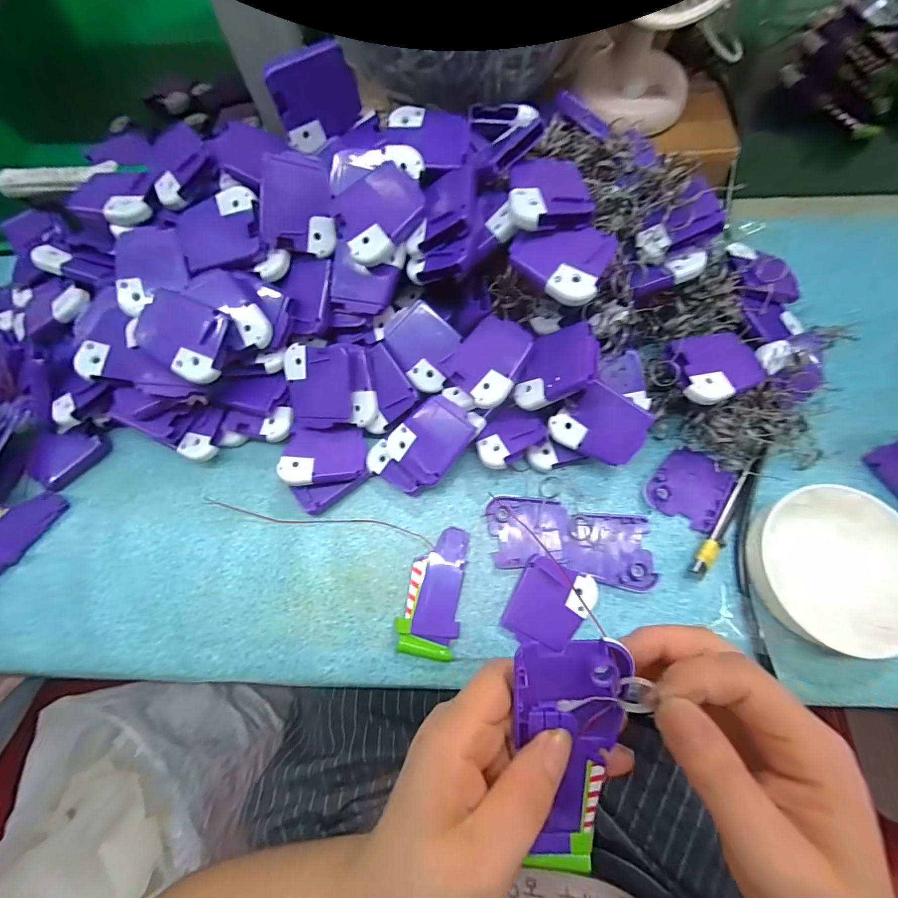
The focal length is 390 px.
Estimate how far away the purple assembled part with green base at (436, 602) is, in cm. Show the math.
Endpoints: (448, 527), (433, 660)
True span: about 9.7 cm
Apparent span = sqrt((448 - 433)^2 + (660 - 527)^2) = 134 px
Distance = focal length * true span / apparent span = 390 * 9.7 / 134 = 28.2 cm
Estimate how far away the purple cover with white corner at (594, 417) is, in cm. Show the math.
Endpoints: (552, 415), (629, 461)
True span: about 6.5 cm
Apparent span = sqrt((629 - 552)^2 + (461 - 415)^2) = 90 px
Distance = focal length * true span / apparent span = 390 * 6.5 / 90 = 28.2 cm
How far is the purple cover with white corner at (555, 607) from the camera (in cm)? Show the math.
Endpoints: (557, 564), (521, 644)
True span: about 6.3 cm
Apparent span = sqrt((557 - 521)^2 + (644 - 564)^2) = 88 px
Distance = focal length * true span / apparent span = 390 * 6.3 / 88 = 27.9 cm
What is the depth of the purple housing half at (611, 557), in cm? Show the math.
Endpoints: (563, 553), (651, 553)
True span: about 6.4 cm
Apparent span = 651 - 563 = 88 px
Distance = focal length * true span / apparent span = 390 * 6.4 / 88 = 28.4 cm
